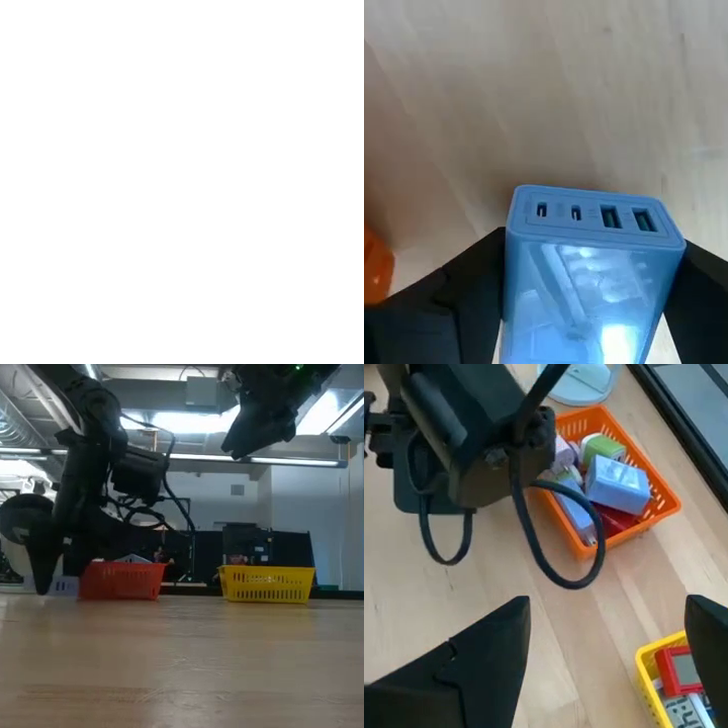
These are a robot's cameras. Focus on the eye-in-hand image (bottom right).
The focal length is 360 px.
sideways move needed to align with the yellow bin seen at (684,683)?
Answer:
Right: 6.9 centimetres.
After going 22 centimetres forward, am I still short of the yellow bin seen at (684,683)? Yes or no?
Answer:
No.
